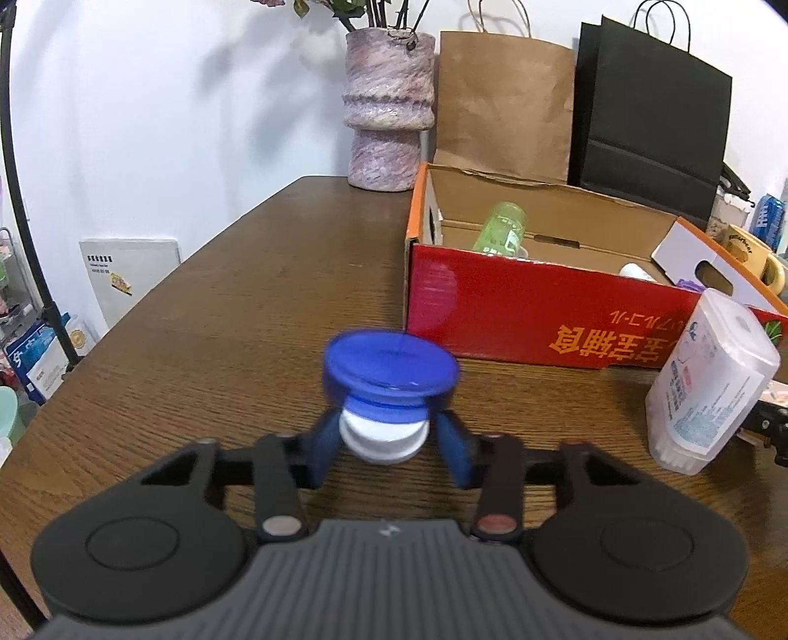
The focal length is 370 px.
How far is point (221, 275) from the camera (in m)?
0.287
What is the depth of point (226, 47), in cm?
47.2
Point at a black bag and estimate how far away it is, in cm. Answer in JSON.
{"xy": [652, 110], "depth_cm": 35.1}
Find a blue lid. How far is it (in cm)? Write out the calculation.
Location: (387, 376)
Edges: (324, 366), (454, 386)
Span in pixels = sqrt((454 - 324)^2 + (386 - 366)^2) = 132 px
Physical span: about 5.7 cm
Depth = focal length * physical span / span in pixels = 370 * 5.7 / 132 = 16.0 cm
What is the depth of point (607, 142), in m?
0.397
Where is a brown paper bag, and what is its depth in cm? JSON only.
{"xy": [505, 89], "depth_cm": 42.7}
